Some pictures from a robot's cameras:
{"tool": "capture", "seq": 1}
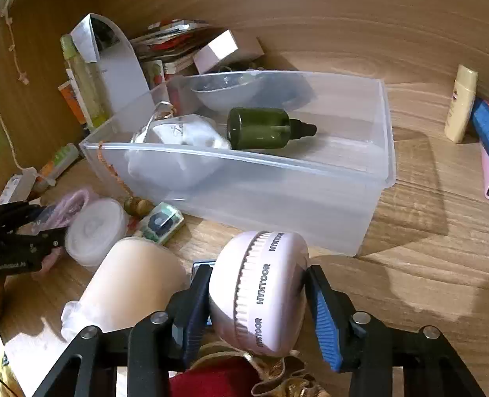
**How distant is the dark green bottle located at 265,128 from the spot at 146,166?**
10.6 centimetres

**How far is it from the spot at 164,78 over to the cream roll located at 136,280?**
28.8 centimetres

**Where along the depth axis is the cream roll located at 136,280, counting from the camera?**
10.7 centimetres

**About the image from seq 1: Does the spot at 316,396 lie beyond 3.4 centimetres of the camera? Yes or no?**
Yes

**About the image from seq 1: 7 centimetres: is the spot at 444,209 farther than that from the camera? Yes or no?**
Yes

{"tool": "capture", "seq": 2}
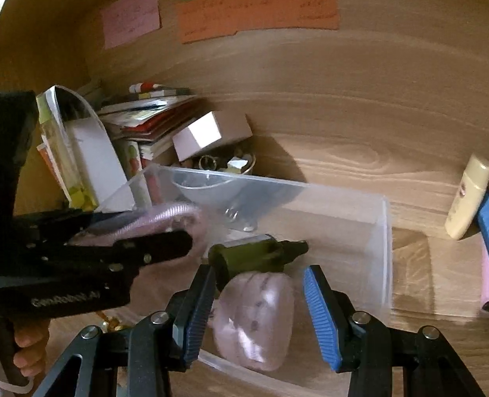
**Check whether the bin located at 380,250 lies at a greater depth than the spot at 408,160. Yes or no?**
No

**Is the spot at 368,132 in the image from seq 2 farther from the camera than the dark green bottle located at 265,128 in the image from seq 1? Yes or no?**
Yes

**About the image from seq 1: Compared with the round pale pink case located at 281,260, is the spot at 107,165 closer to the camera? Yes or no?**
No

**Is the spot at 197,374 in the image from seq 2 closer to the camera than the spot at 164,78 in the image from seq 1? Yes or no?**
Yes

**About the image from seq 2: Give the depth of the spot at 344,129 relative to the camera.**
26.0 centimetres

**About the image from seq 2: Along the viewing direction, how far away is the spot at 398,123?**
22.4 centimetres

